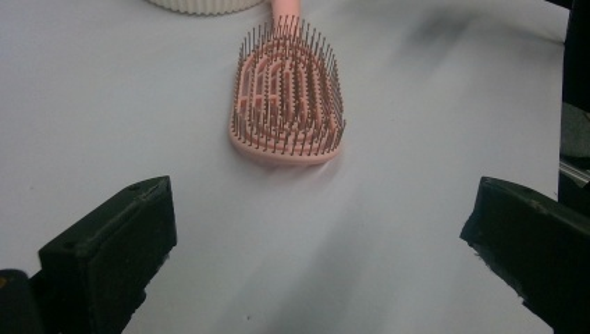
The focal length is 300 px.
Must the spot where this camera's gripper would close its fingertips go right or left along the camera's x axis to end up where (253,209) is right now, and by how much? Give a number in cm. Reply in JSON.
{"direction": "left", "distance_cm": 3.2}

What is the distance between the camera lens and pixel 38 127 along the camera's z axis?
0.575 ft

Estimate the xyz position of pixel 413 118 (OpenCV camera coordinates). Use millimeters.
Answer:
(93, -37, 232)

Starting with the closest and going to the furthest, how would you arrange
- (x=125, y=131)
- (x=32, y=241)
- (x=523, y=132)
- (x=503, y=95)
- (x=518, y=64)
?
(x=32, y=241), (x=125, y=131), (x=523, y=132), (x=503, y=95), (x=518, y=64)

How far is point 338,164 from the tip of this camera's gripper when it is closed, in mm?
82

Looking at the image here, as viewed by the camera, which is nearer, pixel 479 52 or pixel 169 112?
pixel 169 112

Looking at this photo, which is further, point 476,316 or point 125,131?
point 125,131

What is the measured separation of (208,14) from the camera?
0.28 meters

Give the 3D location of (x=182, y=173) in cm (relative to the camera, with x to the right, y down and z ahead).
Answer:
(-6.3, 0.4, 17.0)

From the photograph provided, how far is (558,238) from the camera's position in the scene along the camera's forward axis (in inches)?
2.55

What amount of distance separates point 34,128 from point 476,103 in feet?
1.05

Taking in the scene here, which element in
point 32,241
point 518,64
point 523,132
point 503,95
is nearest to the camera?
point 32,241

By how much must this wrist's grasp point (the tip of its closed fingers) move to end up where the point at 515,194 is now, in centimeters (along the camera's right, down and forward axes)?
(4.5, 0.0, -3.7)

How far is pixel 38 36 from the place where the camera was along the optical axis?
0.22 m

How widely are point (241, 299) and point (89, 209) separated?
0.291 ft

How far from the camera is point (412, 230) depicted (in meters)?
0.17

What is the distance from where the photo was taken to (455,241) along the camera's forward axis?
0.556 feet

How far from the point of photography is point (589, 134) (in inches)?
52.87

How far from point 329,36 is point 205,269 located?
24.2 cm

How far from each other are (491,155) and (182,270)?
220 millimetres

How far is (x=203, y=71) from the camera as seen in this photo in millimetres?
229

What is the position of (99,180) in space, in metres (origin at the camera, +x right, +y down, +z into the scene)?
(-0.104, 0.007, 0.160)

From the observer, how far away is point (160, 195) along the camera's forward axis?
3.07 inches

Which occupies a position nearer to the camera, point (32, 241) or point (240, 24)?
point (32, 241)

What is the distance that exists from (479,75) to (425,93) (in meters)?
0.08

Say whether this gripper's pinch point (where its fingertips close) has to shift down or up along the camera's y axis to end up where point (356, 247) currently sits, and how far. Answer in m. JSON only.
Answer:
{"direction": "down", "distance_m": 0.036}

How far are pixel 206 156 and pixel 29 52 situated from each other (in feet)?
0.52
